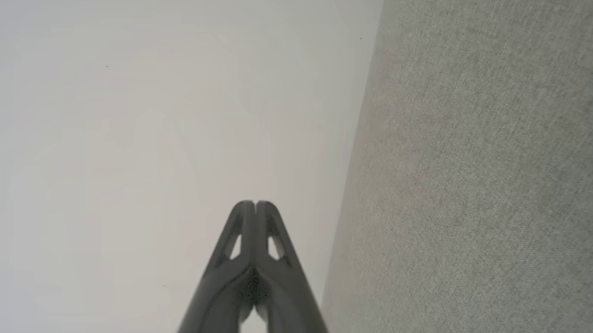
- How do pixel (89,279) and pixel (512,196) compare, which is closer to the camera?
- That would be pixel (512,196).
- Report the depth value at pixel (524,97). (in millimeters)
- I'd estimate 181 mm.
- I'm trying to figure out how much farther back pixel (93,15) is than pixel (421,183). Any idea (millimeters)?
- Approximately 229 mm.
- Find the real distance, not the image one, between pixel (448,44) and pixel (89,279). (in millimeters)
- Close to 815 mm.
